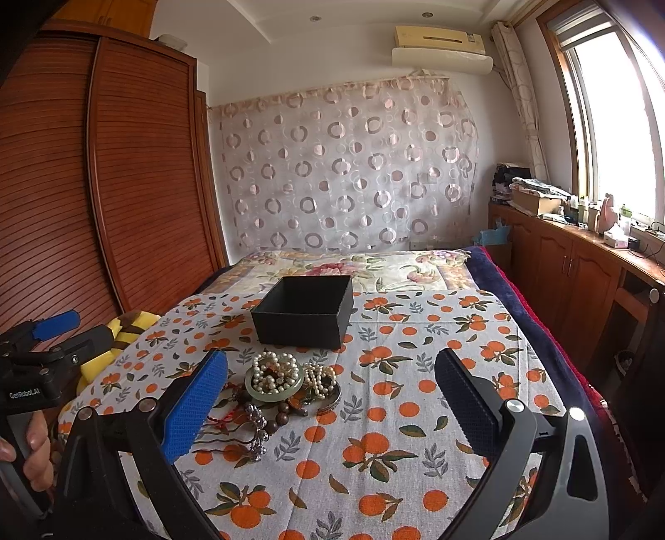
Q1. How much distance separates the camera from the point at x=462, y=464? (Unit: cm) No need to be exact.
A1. ~16 cm

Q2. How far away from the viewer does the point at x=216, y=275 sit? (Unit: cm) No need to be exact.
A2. ~136 cm

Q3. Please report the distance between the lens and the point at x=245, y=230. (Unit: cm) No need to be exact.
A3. ~235 cm

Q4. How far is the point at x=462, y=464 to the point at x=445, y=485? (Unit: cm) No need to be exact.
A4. ~3 cm

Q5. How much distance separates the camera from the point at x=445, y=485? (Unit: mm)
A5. ~148 mm

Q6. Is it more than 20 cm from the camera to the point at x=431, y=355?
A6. yes

